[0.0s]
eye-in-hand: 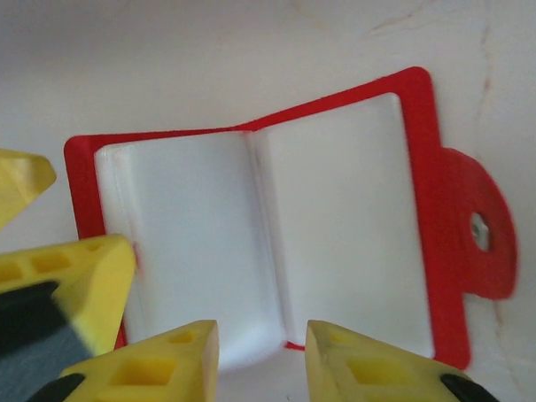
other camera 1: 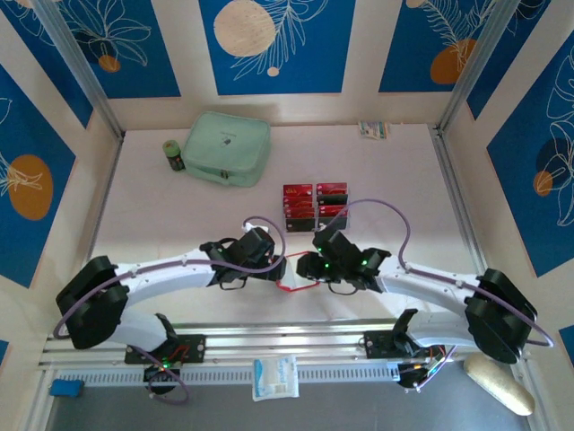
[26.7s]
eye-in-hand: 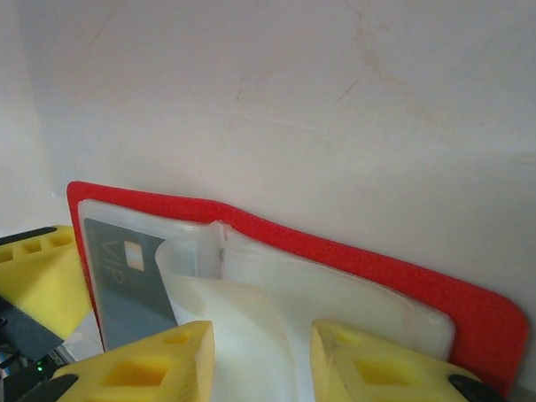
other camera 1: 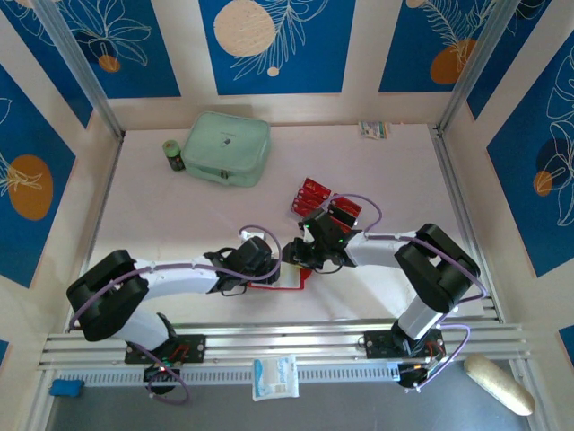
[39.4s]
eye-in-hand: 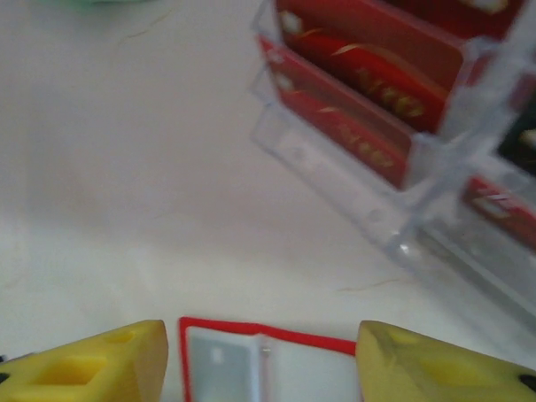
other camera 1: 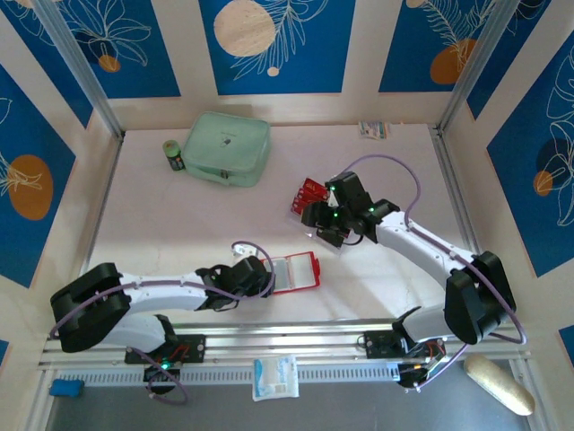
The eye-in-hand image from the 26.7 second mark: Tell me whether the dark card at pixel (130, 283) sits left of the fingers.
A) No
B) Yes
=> B
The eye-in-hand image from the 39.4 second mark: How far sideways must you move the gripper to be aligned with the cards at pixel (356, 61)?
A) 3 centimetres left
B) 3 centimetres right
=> B
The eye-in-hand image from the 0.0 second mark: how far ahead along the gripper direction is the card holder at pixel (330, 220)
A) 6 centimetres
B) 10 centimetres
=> A
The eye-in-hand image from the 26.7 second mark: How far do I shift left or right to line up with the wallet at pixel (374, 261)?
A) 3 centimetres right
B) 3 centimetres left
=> A
